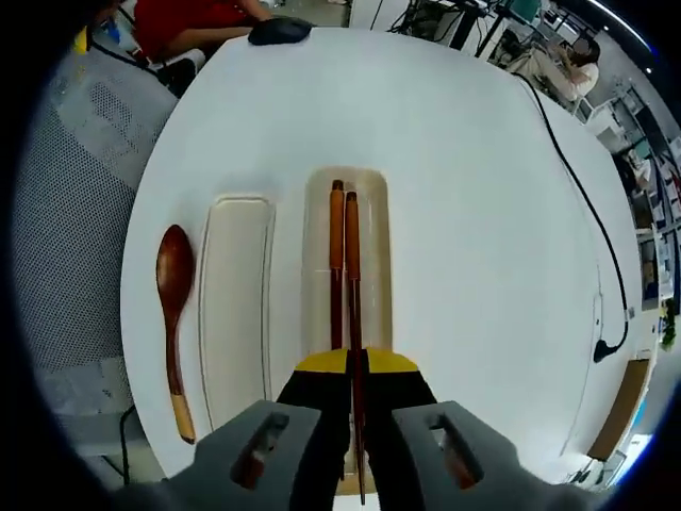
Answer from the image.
Prompt: Estimate the real-world distance between the surface at (196,203) and the surface at (402,219). Answer in mm. Roughly is fine.
Response: 167 mm.

Prompt: Can you tell how far the surface at (196,203) is from the camera? Answer in mm. Roughly is fine.
Response: 152 mm.

Prompt: So how far away from us is the surface at (353,237) in this picture? Answer in mm. Roughly is fine.
Response: 137 mm.

Prompt: I want to know how far the surface at (402,219) is from the camera. Answer in mm. Roughly is fine.
Response: 164 mm.

Prompt: The surface at (276,329) — depth? Answer in mm. Roughly is fine.
Response: 138 mm.

Prompt: How far would I have to move to get from the surface at (295,274) to the surface at (214,109) in a straight line? Answer in mm. Roughly is fine.
Response: 205 mm.

Prompt: I need the actual distance from the surface at (353,237) to the surface at (236,230), not the on-screen one. Answer in mm. Roughly is fine.
Response: 86 mm.

